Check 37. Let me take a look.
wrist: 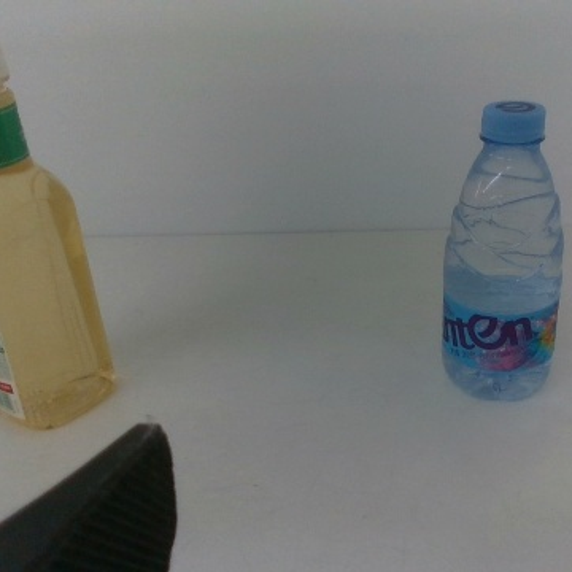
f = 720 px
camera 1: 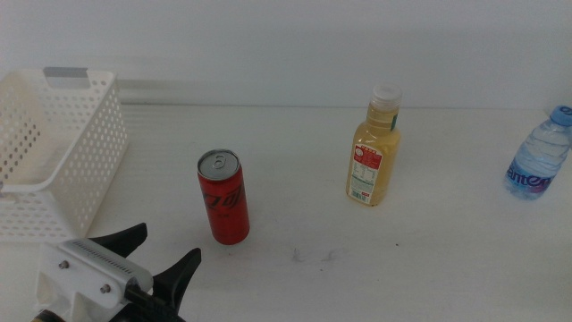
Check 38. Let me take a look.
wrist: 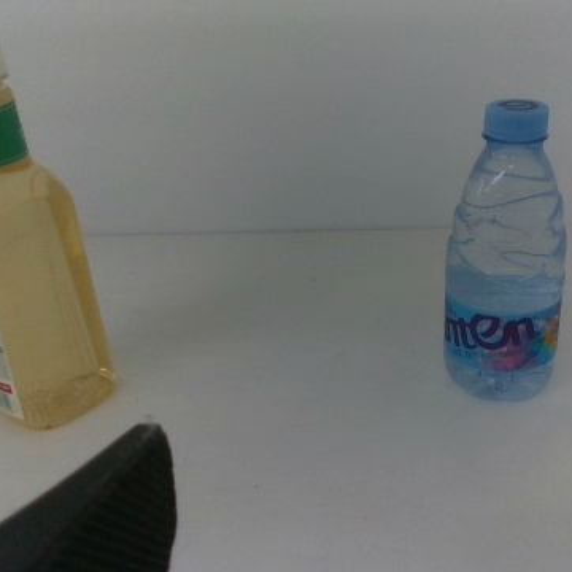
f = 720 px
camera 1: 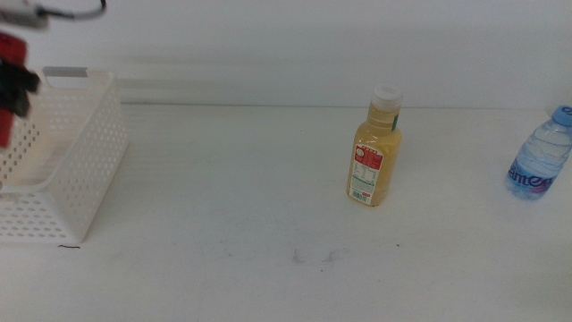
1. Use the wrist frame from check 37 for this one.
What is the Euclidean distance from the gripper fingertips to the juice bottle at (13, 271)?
approx. 300 mm
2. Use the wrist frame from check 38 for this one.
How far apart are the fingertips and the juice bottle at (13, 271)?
approx. 299 mm
